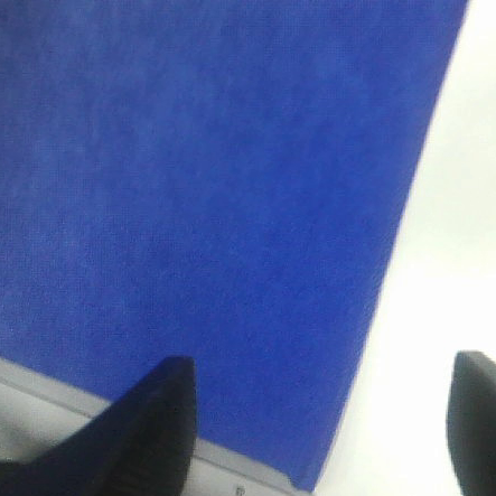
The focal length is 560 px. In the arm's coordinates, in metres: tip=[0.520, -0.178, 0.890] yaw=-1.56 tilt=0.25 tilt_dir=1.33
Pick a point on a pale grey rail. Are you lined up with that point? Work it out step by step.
Pale grey rail: pixel (27, 410)
Where the gripper would land: (384, 233)
Gap right in the picture ~ -0.182 m
Gap up in the picture ~ -0.108 m
Picture right, in the arm's axes = (cos(yaw), sin(yaw)) = (cos(-1.56), sin(-1.56)) = (0.011, -1.000)
Picture up, in the arm's axes = (-sin(yaw), cos(yaw)) = (1.000, 0.011)
Move = gap right * picture right + gap up * picture up = -0.182 * (0.011, -1.000) + (-0.108) * (1.000, 0.011) = (-0.110, 0.181) m
New position = tip + move = (0.520, -0.178) + (-0.110, 0.181) = (0.410, 0.003) m
Distance to move = sqrt((-0.110)**2 + 0.181**2) = 0.212 m
Lined up (within 0.02 m)? 0.212 >= 0.02, so no
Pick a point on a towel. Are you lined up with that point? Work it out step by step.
Towel: pixel (185, 189)
Where the gripper would land: (384, 233)
Gap right in the picture ~ -0.090 m
Gap up in the picture ~ 0.015 m
Picture right, in the arm's axes = (cos(yaw), sin(yaw)) = (cos(-1.56), sin(-1.56)) = (0.011, -1.000)
Picture up, in the arm's axes = (-sin(yaw), cos(yaw)) = (1.000, 0.011)
Move = gap right * picture right + gap up * picture up = -0.090 * (0.011, -1.000) + 0.015 * (1.000, 0.011) = (0.014, 0.090) m
New position = tip + move = (0.520, -0.178) + (0.014, 0.090) = (0.534, -0.088) m
Distance to move = sqrt(0.014**2 + 0.090**2) = 0.091 m
Lined up (within 0.02 m)? 0.091 >= 0.02, so no
